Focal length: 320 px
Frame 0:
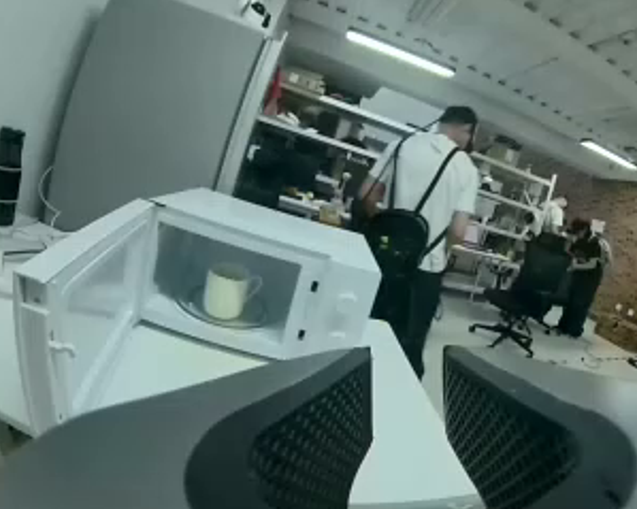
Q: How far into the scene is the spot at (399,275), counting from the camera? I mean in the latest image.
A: 1315 millimetres
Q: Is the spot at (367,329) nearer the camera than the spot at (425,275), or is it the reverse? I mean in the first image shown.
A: The spot at (367,329)
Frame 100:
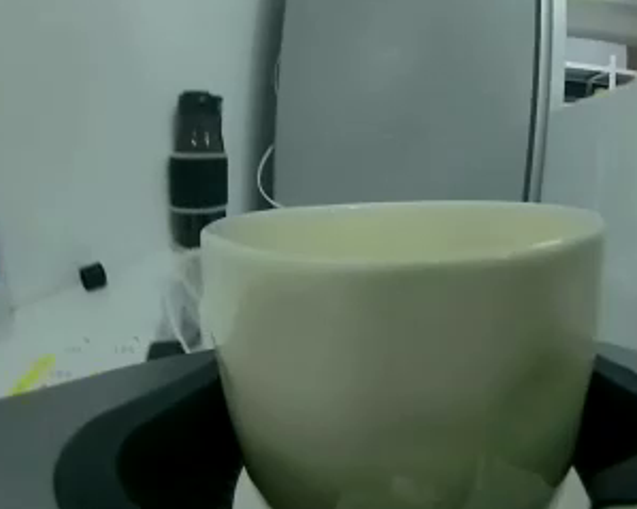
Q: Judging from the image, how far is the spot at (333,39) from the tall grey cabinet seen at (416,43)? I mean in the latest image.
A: 153 millimetres
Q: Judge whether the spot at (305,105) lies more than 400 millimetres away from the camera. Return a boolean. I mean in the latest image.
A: True
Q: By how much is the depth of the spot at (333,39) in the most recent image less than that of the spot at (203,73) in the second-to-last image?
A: 350 millimetres
